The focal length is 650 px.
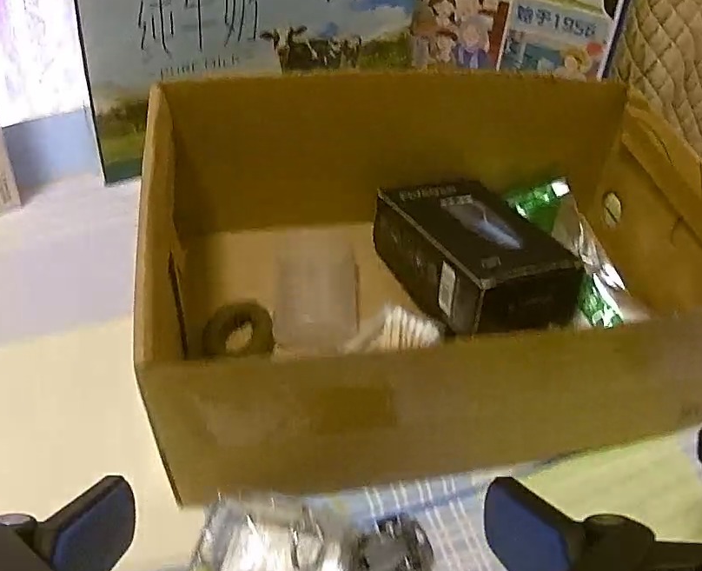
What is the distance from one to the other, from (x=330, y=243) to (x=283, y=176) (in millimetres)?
61

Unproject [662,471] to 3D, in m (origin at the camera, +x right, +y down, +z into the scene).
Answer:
(0.194, 0.111, 0.356)

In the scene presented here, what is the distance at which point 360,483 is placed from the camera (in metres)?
0.33

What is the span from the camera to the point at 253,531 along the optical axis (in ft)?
0.92

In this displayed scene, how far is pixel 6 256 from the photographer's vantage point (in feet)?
1.41

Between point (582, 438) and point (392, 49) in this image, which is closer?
point (582, 438)

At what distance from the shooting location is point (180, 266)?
1.300 feet

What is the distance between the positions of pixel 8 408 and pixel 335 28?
1.212 ft

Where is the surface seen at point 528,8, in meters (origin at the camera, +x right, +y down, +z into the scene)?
(0.163, -0.253, 0.538)

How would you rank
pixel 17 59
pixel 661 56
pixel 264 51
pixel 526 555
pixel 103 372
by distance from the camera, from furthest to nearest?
pixel 17 59 > pixel 661 56 > pixel 264 51 > pixel 103 372 > pixel 526 555

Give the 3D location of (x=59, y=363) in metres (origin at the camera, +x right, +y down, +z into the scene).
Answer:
(-0.182, 0.047, 0.374)

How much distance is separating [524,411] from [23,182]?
431 millimetres

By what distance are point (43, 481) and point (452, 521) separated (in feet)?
0.74

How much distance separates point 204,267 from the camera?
0.44 meters

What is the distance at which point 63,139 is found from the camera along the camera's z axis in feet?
1.77

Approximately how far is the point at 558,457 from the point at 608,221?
0.689ft

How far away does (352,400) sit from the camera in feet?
0.86

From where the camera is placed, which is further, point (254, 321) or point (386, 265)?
point (386, 265)

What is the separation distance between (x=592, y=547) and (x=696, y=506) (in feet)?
1.05

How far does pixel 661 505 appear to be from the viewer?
0.34m

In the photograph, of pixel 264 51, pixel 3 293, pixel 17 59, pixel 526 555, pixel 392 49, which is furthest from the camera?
pixel 17 59

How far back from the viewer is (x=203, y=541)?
28.5 centimetres

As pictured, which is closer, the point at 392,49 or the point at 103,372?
the point at 103,372
